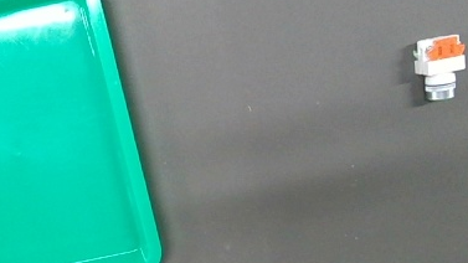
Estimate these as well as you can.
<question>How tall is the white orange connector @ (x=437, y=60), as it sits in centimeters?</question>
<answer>3.0 cm</answer>
